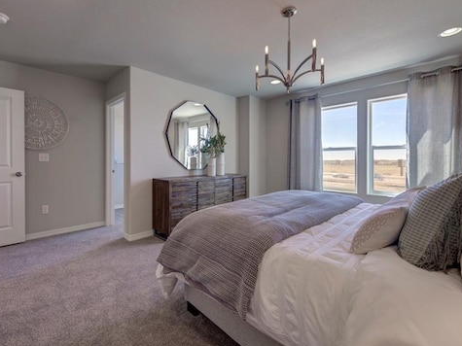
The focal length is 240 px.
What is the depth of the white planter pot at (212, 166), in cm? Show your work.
Opposite edges: (211, 156), (211, 176)
Actual span: about 33.5 cm
Span in pixels = 176 - 156 = 20 px
Depth = focal length * actual span / span in pixels = 240 * 33.5 / 20 = 402.0 cm
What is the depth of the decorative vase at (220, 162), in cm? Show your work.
Opposite edges: (220, 152), (221, 175)
Actual span: about 40.2 cm
Span in pixels = sqrt((221 - 220)^2 + (175 - 152)^2) = 23 px
Depth = focal length * actual span / span in pixels = 240 * 40.2 / 23 = 419.5 cm
